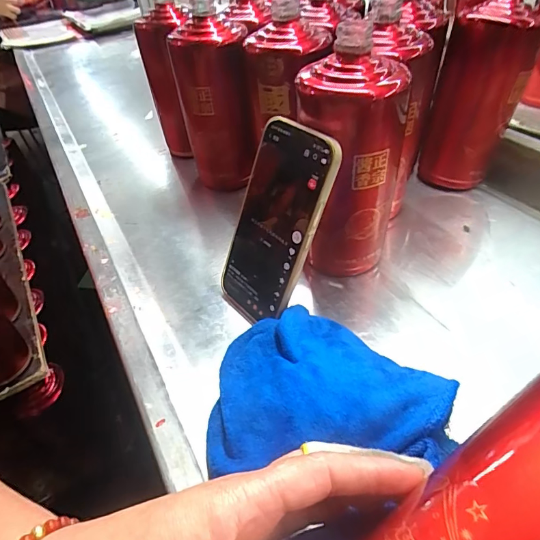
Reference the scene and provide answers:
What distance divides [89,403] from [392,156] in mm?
712

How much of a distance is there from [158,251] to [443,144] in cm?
33.3

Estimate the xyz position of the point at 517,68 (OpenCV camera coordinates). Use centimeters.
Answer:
(22.9, -18.6, 37.9)

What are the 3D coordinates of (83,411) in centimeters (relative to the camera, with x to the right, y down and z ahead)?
(-34.9, 26.3, 76.6)

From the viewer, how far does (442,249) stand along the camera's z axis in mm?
396

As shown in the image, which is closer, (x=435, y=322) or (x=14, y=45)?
(x=435, y=322)

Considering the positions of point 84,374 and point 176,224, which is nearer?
point 176,224

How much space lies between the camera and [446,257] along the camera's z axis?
15.26 inches

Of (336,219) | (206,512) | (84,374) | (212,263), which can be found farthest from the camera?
(84,374)

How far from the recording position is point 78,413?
0.764 m

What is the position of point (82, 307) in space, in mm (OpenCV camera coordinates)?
(-393, 78, 859)

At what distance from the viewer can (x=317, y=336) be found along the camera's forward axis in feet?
1.023

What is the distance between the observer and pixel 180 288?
39.8 centimetres

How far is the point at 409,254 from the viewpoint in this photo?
396 millimetres

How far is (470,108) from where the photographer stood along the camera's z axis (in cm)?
41.8

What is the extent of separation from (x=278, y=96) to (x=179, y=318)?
0.223 metres

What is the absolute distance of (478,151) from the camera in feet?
1.414

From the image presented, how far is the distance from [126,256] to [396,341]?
0.288 meters

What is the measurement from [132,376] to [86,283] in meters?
0.550

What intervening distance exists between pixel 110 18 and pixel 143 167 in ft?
1.546

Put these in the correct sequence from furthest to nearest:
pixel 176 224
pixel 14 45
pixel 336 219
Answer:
pixel 14 45 > pixel 176 224 > pixel 336 219

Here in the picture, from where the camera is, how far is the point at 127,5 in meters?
1.284

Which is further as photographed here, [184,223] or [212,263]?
[184,223]
